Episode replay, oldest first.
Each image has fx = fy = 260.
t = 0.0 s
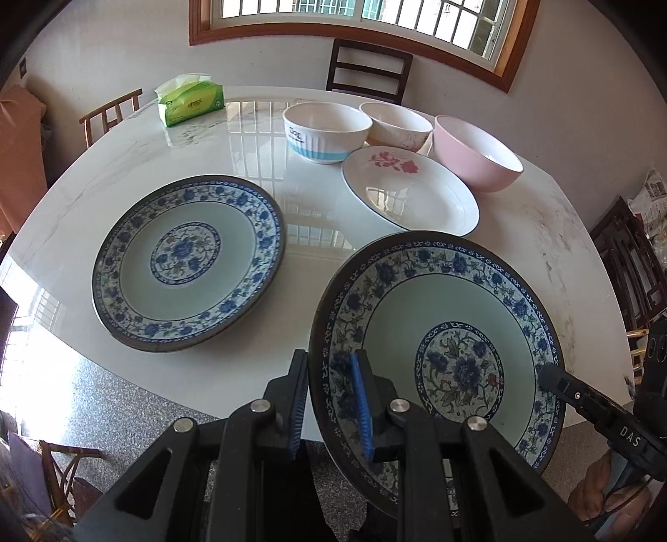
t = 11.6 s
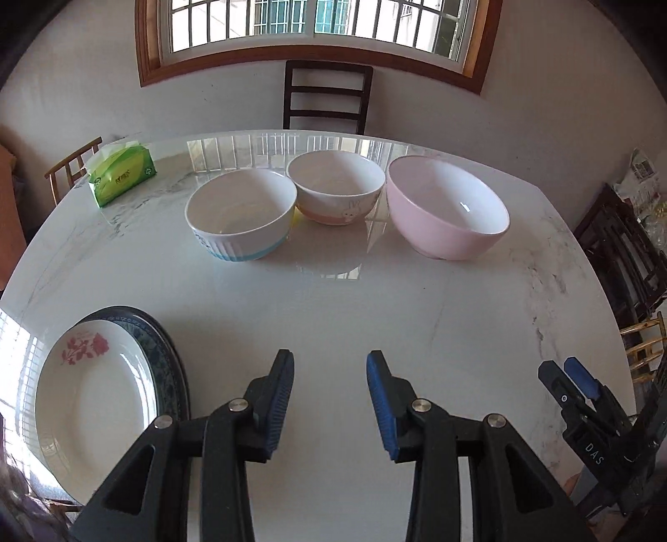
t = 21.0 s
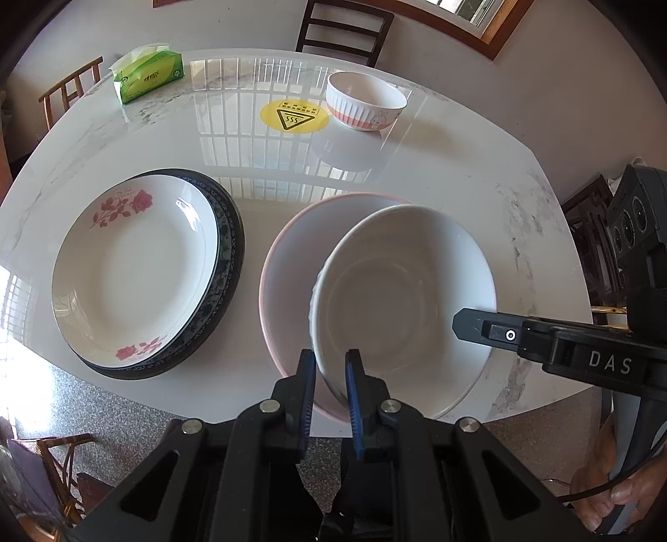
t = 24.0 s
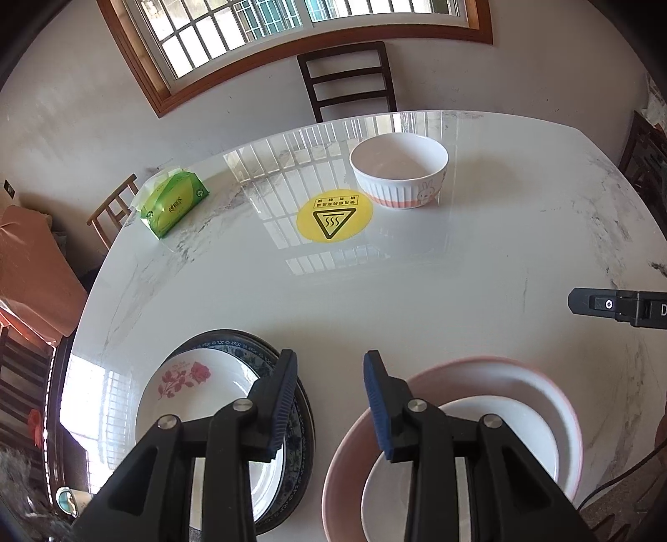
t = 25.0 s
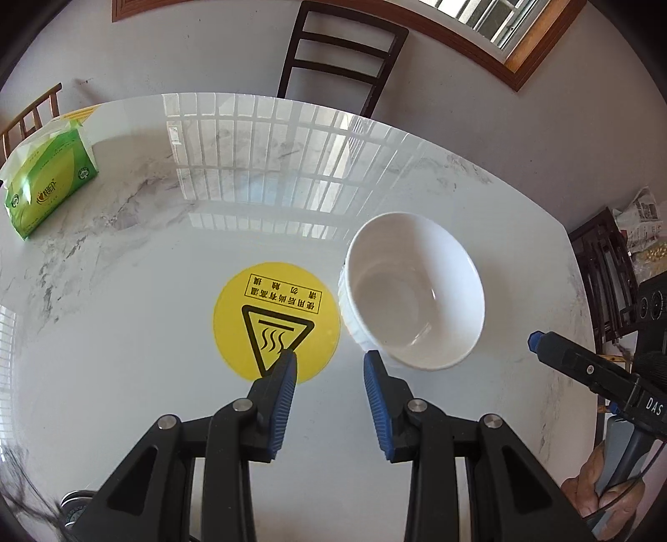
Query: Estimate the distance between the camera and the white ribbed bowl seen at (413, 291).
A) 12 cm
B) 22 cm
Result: B)
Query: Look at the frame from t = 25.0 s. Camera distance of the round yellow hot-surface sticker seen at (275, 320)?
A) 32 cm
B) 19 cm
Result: B)
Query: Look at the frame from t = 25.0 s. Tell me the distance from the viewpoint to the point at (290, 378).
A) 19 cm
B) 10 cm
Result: B)
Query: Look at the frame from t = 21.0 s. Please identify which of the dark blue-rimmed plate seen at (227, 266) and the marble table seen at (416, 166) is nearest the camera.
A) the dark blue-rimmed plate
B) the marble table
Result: A)
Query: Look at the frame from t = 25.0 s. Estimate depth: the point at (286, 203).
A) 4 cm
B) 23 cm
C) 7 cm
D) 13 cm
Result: B)
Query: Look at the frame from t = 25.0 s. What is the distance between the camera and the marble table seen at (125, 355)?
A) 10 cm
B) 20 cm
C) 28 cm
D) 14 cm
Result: D)
